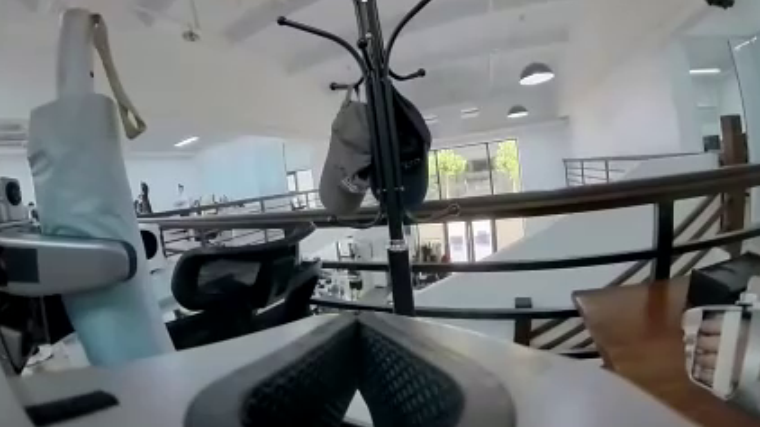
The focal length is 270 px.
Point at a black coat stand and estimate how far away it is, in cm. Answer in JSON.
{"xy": [371, 53], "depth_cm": 52.1}
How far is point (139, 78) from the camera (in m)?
3.543
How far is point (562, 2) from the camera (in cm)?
307.5
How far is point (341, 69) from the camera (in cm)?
524.1
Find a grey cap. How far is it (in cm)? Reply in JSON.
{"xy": [343, 188], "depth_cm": 57.0}
